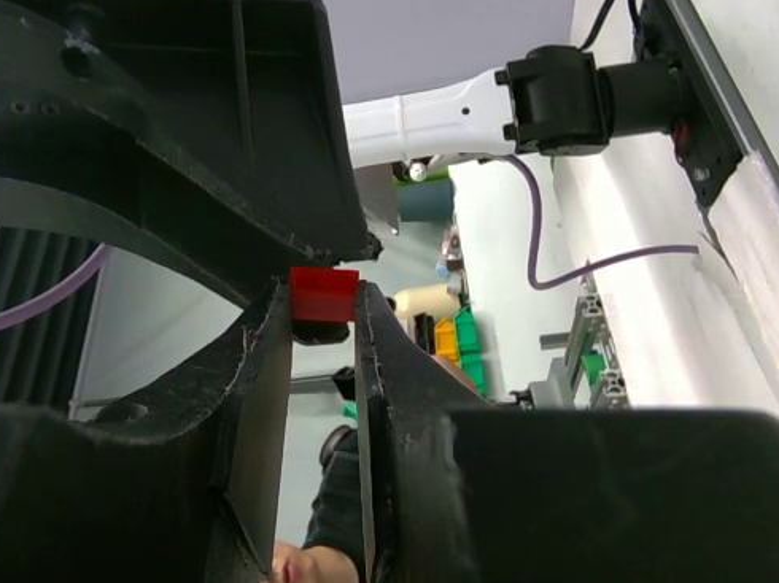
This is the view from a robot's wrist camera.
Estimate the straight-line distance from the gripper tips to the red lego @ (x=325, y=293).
0.4 inches.
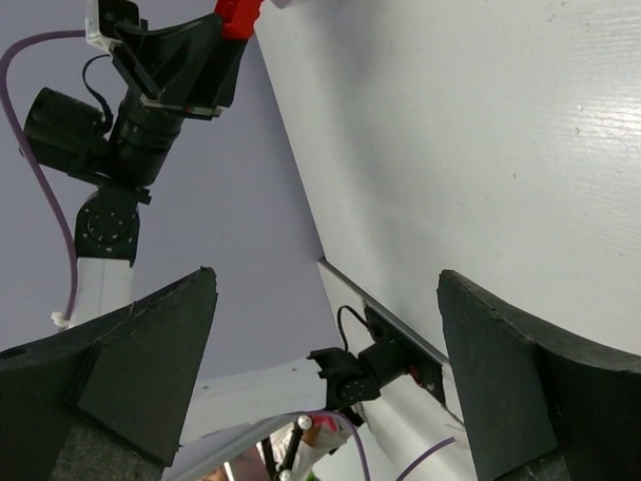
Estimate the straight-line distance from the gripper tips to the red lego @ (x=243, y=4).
10.8 inches.
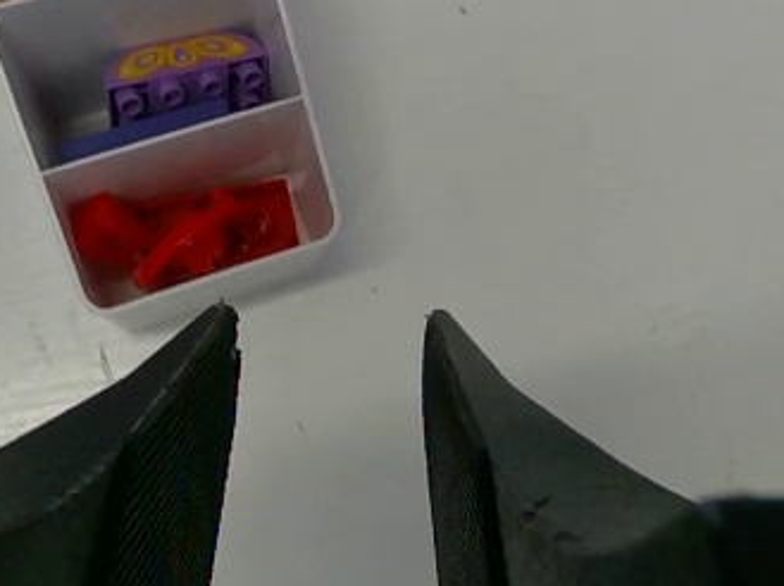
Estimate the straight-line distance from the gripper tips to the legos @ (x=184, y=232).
7.9 inches.
